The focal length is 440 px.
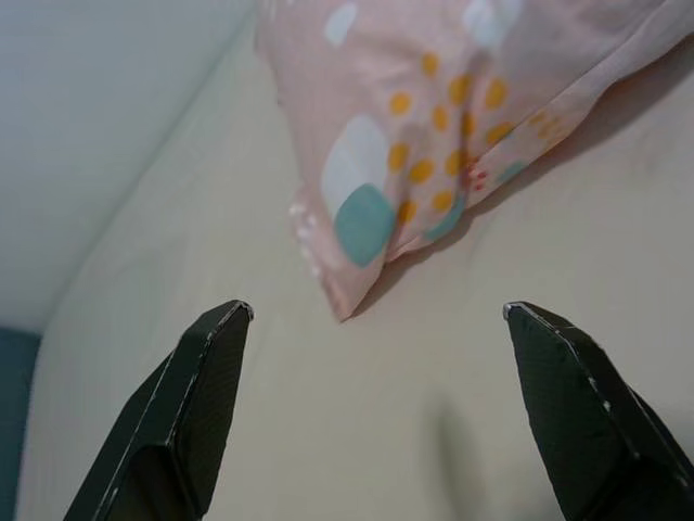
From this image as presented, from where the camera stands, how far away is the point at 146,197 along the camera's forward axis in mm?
854

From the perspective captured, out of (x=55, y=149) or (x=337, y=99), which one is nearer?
(x=337, y=99)

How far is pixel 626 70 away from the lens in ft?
0.709

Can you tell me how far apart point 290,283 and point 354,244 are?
0.474 feet

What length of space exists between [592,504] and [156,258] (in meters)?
0.805

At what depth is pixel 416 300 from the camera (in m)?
0.298

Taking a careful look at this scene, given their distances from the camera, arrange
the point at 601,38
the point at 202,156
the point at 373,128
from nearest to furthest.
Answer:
1. the point at 601,38
2. the point at 373,128
3. the point at 202,156

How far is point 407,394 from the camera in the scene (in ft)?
0.886

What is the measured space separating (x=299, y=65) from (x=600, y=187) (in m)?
0.218

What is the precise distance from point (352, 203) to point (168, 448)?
0.755 ft

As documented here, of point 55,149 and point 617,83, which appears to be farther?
point 55,149

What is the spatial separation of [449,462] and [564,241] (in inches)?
5.22

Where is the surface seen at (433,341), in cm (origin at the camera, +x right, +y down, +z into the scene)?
(5.1, 5.1, 27.4)

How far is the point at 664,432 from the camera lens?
68 mm

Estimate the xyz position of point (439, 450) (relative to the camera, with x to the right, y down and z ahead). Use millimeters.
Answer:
(48, 103, 238)

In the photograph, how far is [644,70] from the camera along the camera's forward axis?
0.793ft

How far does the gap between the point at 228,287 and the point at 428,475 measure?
345 millimetres

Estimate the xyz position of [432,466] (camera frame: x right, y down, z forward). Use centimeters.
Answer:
(4.4, 11.2, 23.8)

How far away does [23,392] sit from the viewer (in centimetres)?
91.2

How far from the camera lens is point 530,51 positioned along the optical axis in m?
0.212

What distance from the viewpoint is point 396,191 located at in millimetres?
265

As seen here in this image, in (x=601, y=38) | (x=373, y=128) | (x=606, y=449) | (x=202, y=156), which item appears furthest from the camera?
(x=202, y=156)

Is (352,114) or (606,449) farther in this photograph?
(352,114)
